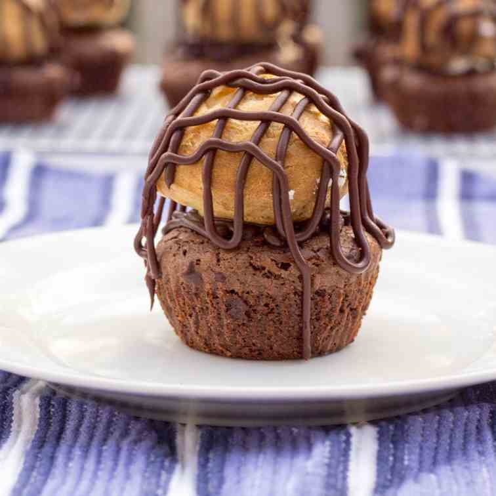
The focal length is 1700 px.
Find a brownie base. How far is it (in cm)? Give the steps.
Location: (260, 296)
Edge pixels: (156, 290), (369, 302)
Span in the image = √((369 - 156)² + (302 - 290)²) = 213 px
True span ≈ 6.2 cm
Depth = focal length · true span / span in the image = 1700 · 6.2 / 213 = 49.5 cm
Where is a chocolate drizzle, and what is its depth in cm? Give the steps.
Location: (276, 166)
Edge pixels: (155, 145), (392, 229)
Span in the image = √((392 - 155)² + (229 - 145)²) = 251 px
True span ≈ 7.1 cm
Depth = focal length · true span / span in the image = 1700 · 7.1 / 251 = 48.1 cm
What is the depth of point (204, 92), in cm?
49.3
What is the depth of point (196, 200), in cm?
48.8
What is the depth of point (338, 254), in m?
0.48
